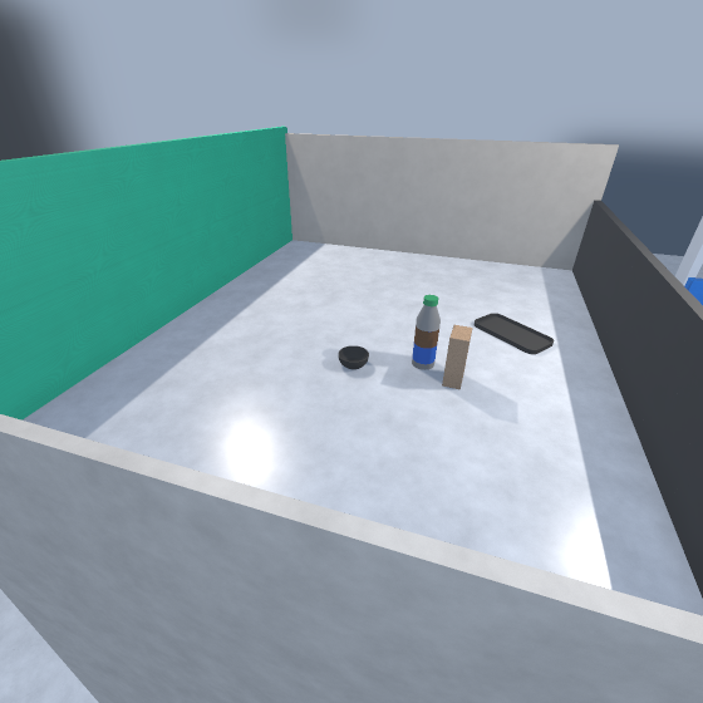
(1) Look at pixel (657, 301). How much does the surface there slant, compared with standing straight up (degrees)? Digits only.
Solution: 0
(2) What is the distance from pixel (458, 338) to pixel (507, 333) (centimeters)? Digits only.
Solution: 31.5
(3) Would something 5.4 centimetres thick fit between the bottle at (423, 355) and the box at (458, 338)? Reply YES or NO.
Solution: NO
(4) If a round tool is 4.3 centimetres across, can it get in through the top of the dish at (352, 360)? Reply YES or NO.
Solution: YES
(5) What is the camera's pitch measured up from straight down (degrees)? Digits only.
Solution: 58
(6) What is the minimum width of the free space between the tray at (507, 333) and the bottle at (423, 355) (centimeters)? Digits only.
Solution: 20.8
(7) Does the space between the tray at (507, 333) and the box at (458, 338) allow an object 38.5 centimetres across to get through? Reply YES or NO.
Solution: NO
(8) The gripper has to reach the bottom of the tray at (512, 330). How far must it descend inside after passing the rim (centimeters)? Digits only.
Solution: 0.9
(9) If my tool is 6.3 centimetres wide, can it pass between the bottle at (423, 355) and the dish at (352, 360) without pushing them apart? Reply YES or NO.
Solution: YES
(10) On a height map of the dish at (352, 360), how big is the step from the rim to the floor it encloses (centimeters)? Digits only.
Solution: 2.6
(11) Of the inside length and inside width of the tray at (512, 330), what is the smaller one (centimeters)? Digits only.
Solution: 8.9
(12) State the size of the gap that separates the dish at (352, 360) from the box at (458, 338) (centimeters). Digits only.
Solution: 16.6
